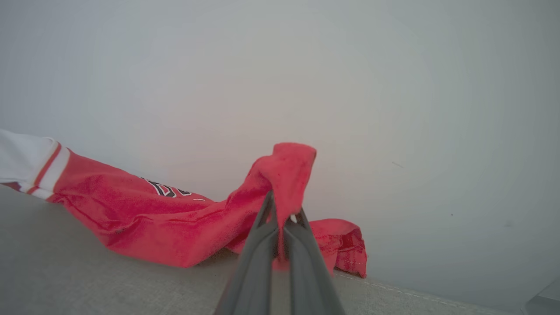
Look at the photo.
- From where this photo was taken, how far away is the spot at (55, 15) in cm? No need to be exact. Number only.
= 37
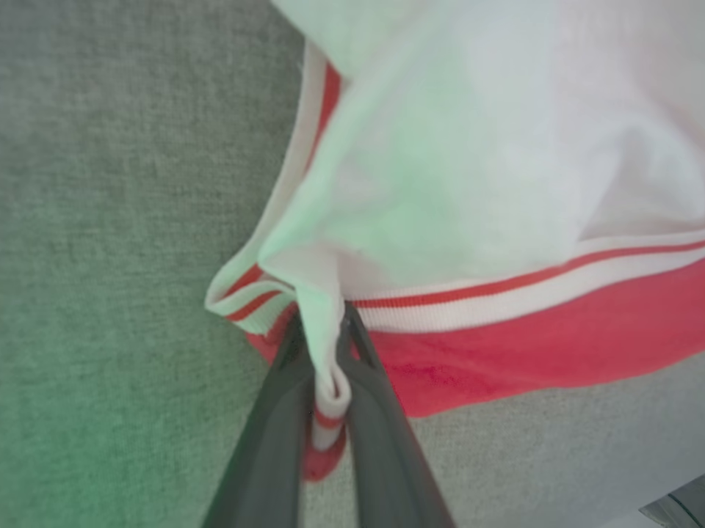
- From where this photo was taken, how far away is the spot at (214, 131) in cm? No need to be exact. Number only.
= 7
